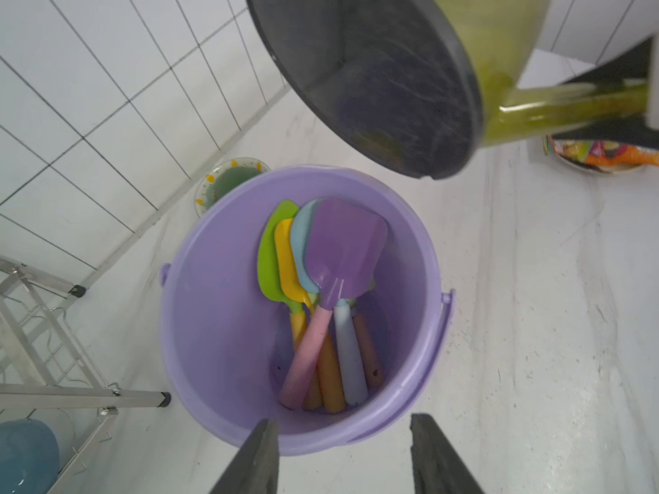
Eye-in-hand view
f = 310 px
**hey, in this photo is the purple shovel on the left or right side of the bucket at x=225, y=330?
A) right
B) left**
A

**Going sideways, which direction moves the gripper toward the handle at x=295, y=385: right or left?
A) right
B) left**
B

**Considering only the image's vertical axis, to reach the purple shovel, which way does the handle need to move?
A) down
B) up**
B

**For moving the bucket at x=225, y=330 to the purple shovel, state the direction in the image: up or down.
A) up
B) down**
A

